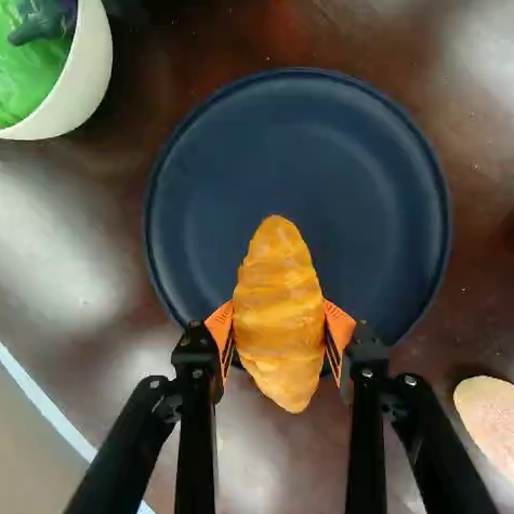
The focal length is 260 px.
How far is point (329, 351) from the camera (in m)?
0.166
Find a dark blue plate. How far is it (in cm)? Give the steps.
Location: (308, 146)
Edges: (148, 187), (448, 215)
Apparent size = √((448 - 148)² + (215 - 187)²) = 301 px
Real size ≈ 25.3 cm
Distance = focal length · real size / apparent size = 260 · 25.3 / 301 = 21.9 cm
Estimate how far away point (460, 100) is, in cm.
20.0
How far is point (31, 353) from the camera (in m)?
0.288
